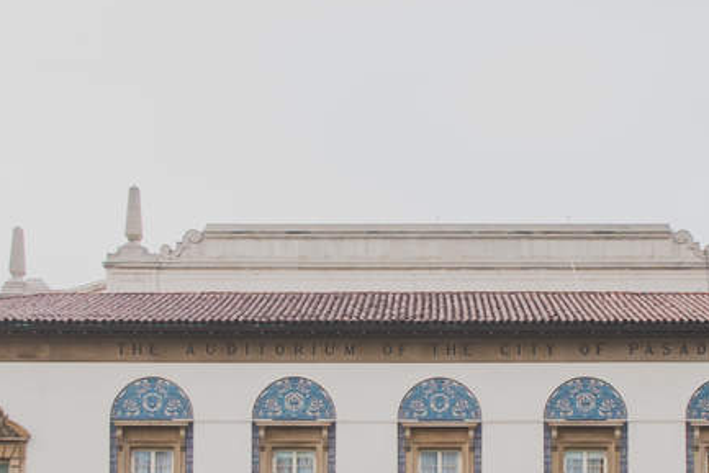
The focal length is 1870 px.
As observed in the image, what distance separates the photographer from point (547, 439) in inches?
1896

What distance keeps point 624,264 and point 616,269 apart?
0.33 metres

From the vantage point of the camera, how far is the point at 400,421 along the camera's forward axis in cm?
4847

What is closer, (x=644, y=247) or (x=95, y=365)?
(x=95, y=365)

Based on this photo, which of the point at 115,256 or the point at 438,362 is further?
the point at 115,256

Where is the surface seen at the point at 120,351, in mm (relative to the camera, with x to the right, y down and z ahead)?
(-6112, 3003, 49104)

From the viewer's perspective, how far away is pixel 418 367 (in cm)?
4877

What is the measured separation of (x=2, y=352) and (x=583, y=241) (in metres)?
19.0

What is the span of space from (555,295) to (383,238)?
7.17m

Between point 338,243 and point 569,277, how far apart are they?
7339 mm

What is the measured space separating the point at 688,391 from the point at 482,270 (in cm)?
1135

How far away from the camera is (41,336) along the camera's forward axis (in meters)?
49.2

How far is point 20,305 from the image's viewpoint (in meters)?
52.5

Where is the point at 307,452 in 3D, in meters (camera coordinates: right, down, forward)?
(-1.24, 5.63, 48.60)

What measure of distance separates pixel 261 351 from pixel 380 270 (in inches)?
399

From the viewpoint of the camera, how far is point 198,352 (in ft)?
161

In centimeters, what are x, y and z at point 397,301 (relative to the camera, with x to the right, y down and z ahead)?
(118, 182, 5194)

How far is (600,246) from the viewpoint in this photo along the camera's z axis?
5834 cm

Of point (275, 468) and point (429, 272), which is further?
point (429, 272)

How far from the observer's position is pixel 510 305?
169 ft

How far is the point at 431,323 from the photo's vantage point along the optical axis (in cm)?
4819
